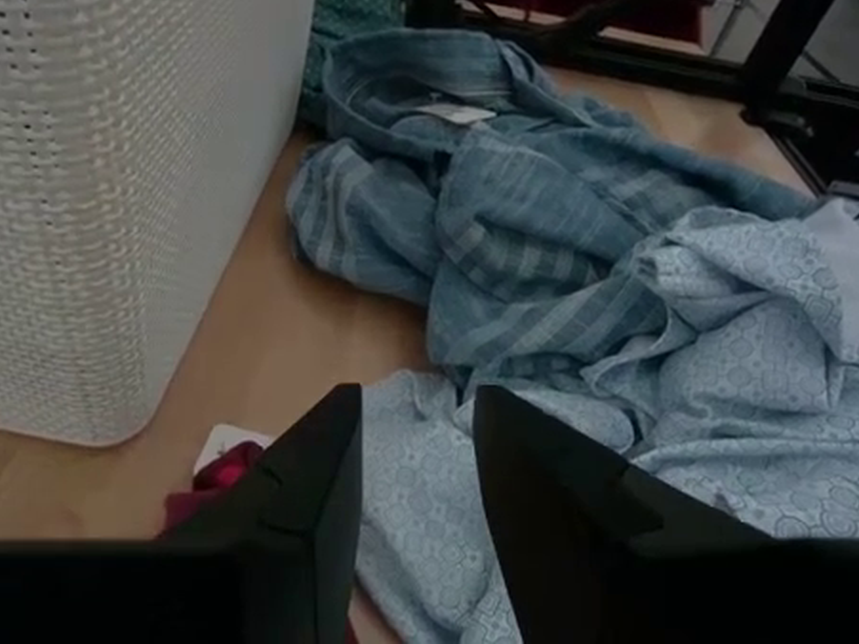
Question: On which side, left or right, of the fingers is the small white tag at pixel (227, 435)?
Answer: left

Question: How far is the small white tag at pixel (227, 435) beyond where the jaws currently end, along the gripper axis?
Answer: 13.5 centimeters

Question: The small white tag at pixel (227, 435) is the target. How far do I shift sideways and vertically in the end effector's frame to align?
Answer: left: 7.0 centimeters, then down: 8.7 centimeters

